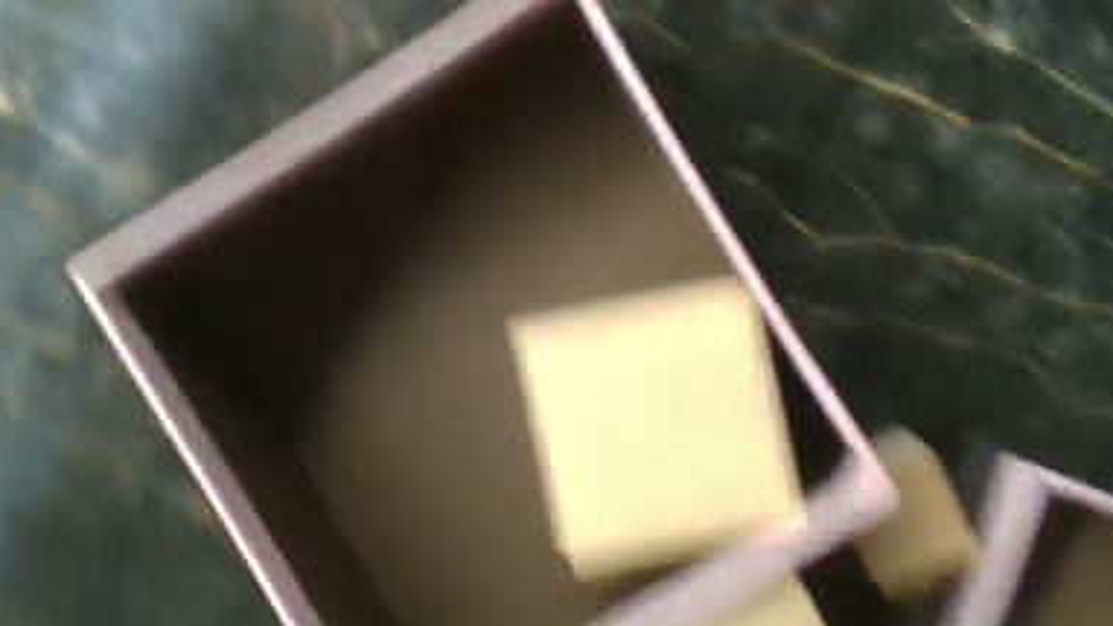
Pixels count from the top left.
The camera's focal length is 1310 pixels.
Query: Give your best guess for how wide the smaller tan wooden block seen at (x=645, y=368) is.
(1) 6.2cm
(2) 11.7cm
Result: 1
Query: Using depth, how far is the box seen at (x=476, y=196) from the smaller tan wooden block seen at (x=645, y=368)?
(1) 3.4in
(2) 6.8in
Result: 1
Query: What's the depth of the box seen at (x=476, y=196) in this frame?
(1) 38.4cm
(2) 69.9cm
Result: 1
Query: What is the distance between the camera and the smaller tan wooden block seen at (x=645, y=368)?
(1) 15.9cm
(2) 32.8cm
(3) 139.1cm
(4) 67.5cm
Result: 2
